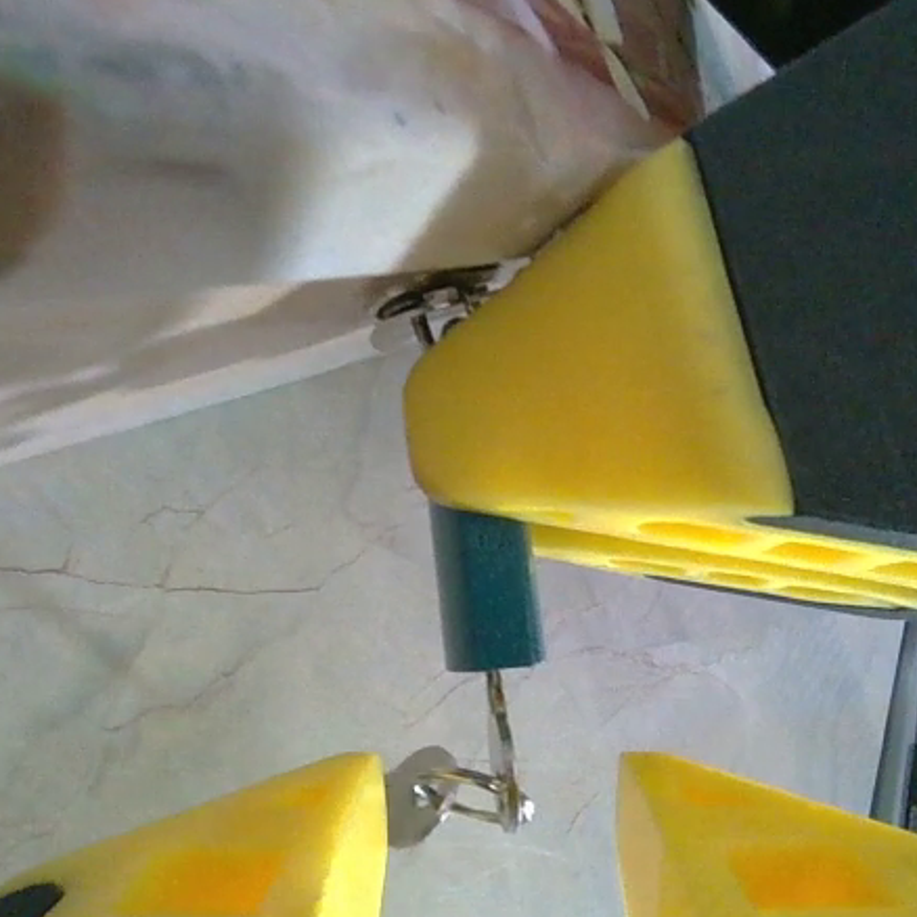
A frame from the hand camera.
Prompt: The small blue-bodied padlock seen at (486, 589) — how far ahead of the fingertips along the approach axis?
Response: 0.6 cm

Prompt: I'm trying to aim at the small blue-bodied padlock seen at (486, 589) — tell me the sideways and up/down shift.
Response: 0.2 cm left / 2.4 cm up

